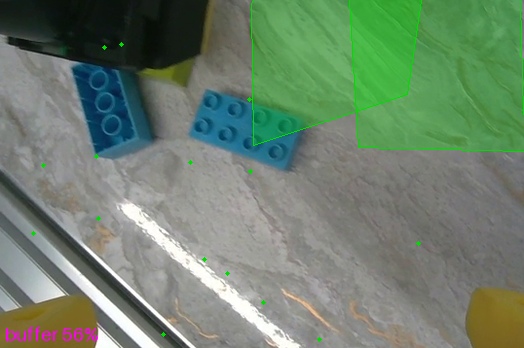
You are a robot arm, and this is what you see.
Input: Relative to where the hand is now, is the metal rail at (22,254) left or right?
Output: left
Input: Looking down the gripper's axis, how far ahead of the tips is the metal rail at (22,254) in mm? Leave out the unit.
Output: 146
